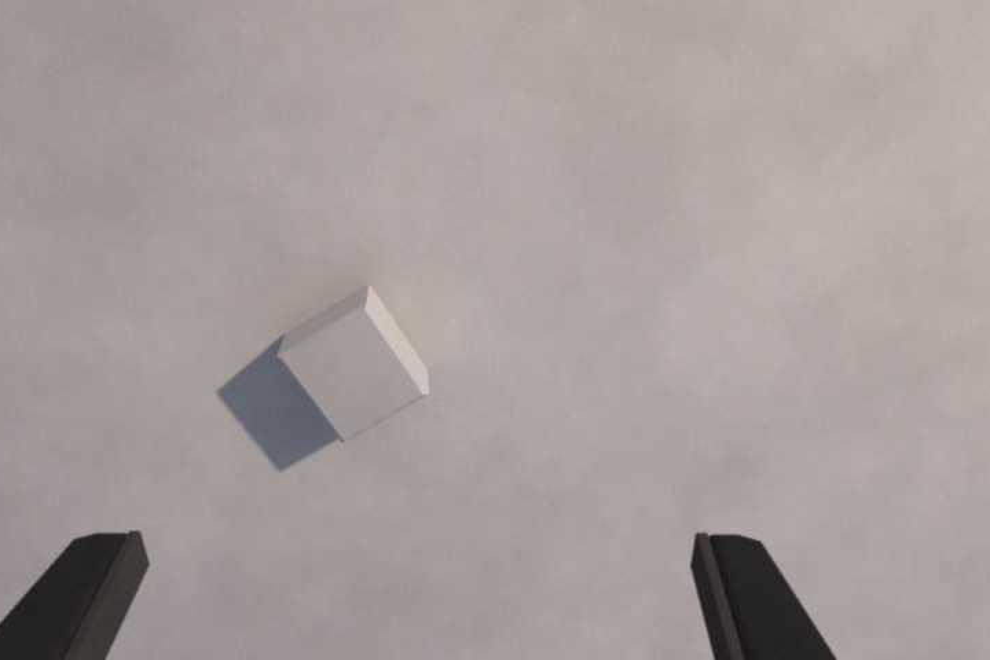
The block is positioned to the gripper's left.
The distance separating the spot at x=953, y=447 from the fingertips is 27.7 cm.
For the fingertips to be even with the block, the arm must advance 13.7 cm.
The lateral shift required before the jaws line up with the spot at x=43, y=349 is 13.5 cm to the left.
